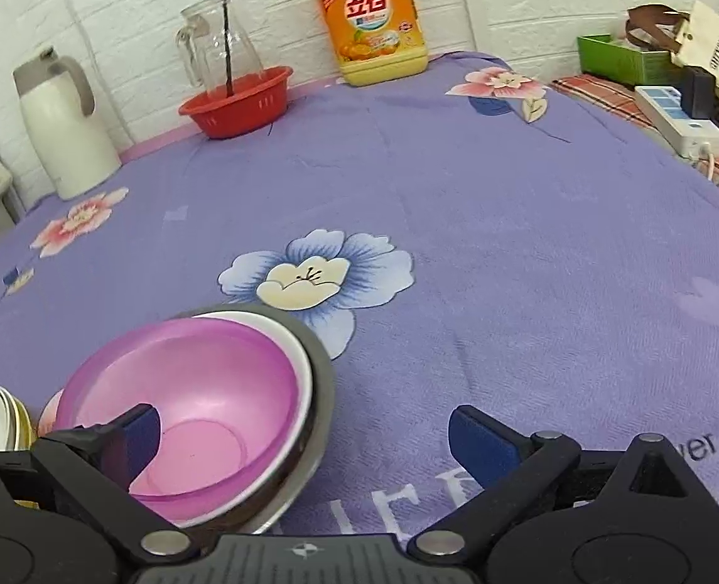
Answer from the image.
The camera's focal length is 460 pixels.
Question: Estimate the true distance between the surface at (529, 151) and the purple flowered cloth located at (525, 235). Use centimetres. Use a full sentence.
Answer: The Euclidean distance from the surface at (529, 151) to the purple flowered cloth located at (525, 235) measures 13.1cm.

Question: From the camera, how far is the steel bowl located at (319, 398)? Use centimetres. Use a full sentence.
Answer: The steel bowl located at (319, 398) has a depth from the camera of 17.4cm.

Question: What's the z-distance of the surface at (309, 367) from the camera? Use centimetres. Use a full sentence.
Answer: In camera coordinates, the surface at (309, 367) has a depth of 18.1cm.

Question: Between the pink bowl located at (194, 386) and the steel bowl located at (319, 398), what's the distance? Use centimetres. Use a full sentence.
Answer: A straight line from the pink bowl located at (194, 386) to the steel bowl located at (319, 398) would be 7.8cm long.

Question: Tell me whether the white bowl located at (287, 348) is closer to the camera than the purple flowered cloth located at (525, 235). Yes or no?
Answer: Yes.

